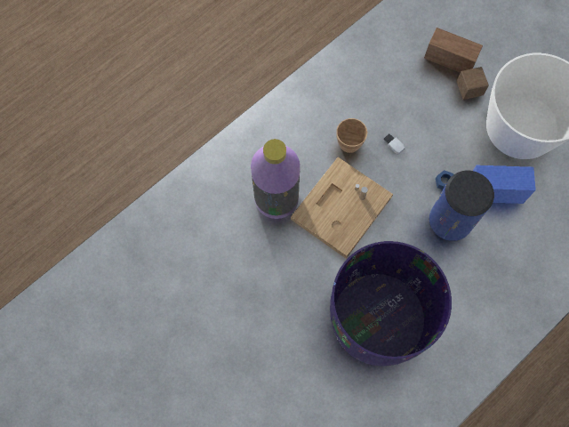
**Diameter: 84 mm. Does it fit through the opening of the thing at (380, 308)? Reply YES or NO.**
YES.

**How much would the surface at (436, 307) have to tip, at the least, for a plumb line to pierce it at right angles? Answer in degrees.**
Roughly 87 deg.

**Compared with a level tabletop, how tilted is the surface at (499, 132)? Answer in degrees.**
Roughly 80 deg.

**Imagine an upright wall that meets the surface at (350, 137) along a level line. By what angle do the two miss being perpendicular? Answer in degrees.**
Roughly 0 deg.

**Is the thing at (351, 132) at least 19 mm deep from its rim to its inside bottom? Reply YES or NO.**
YES.

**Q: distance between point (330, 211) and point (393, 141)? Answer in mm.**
Roughly 154 mm.

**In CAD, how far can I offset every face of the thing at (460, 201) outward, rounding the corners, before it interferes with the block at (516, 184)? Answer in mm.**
Roughly 9 mm.

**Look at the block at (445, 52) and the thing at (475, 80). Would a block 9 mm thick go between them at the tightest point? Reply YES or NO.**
NO.

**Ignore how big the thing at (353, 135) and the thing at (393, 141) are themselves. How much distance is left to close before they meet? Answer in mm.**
Roughly 34 mm.

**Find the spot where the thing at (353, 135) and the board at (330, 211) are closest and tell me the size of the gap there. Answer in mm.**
Roughly 15 mm.

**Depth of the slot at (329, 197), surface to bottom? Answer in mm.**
Roughly 6 mm.

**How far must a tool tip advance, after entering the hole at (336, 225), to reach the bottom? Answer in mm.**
Roughly 3 mm.

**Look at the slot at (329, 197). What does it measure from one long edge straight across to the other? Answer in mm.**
Roughly 20 mm.

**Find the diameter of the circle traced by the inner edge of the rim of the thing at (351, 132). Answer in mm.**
Roughly 44 mm.

